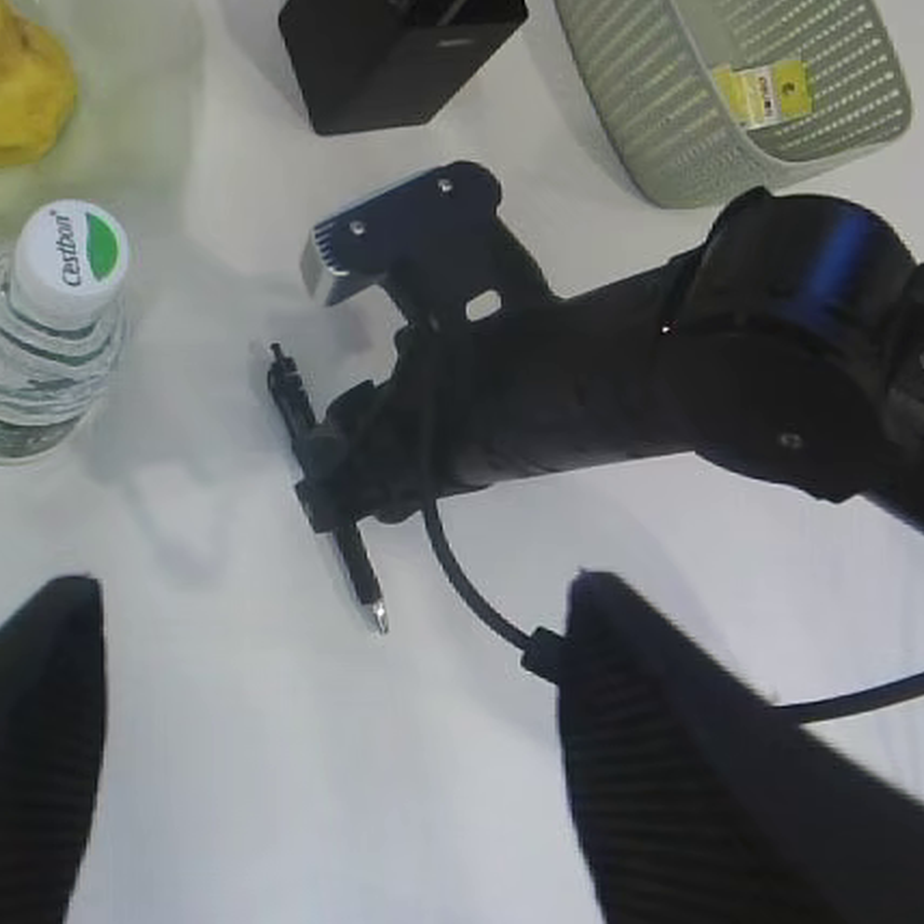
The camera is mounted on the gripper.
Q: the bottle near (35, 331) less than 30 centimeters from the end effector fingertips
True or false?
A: true
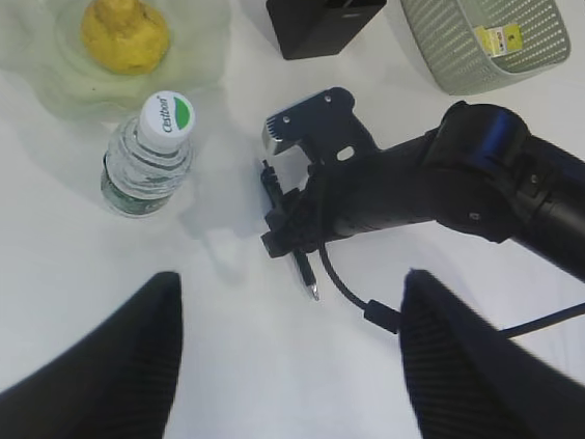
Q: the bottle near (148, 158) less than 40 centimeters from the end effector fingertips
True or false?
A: true
